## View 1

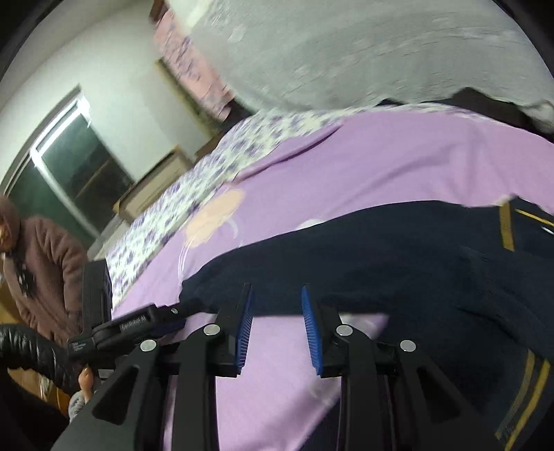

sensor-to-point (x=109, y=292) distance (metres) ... 0.18
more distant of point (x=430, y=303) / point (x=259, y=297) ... point (x=259, y=297)
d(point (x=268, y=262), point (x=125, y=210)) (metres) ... 1.47
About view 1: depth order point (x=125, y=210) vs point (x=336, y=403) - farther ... point (x=125, y=210)
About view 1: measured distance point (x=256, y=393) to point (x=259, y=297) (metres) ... 0.10
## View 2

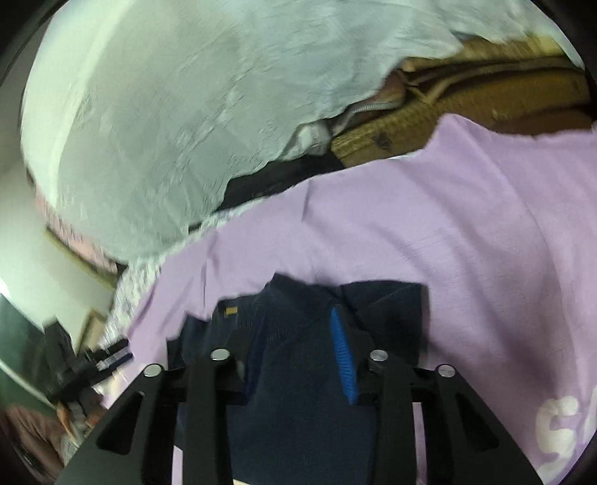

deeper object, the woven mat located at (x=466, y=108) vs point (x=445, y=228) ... woven mat located at (x=466, y=108)
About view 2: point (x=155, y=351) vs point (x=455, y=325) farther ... point (x=155, y=351)
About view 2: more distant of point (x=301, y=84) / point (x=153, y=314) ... point (x=153, y=314)
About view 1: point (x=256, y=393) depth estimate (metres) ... 0.16
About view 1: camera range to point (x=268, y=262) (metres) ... 0.26
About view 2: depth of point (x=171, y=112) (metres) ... 0.37
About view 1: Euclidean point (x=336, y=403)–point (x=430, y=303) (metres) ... 0.11
